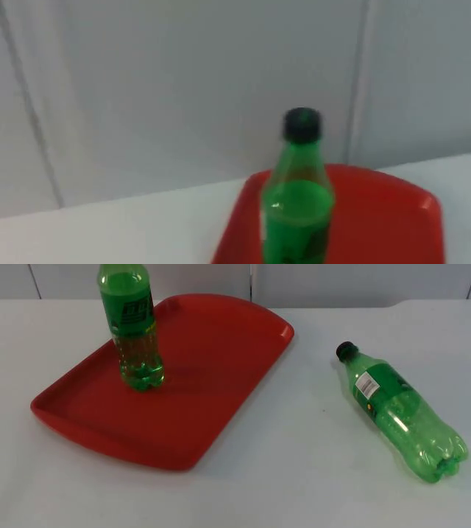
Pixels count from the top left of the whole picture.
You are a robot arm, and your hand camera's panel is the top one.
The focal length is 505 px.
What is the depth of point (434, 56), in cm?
66.9
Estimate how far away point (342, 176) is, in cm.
65.9
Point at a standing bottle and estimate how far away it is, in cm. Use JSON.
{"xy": [297, 221], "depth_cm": 40.9}
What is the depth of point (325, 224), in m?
0.42
